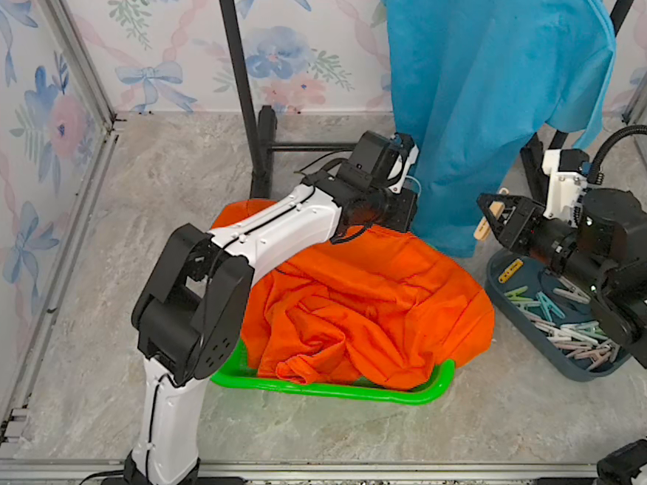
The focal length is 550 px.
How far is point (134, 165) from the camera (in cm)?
114.6
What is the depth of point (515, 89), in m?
0.74
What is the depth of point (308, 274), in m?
0.88
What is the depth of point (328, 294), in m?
0.92
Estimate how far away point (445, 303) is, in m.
0.83
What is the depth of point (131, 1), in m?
1.05
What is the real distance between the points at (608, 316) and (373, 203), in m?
0.34
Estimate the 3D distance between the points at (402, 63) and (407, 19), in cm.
7.9
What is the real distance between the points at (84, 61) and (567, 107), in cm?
92.5
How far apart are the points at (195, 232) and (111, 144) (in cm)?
75.9
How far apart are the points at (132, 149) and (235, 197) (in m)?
0.28
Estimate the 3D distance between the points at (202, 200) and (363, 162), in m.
0.47
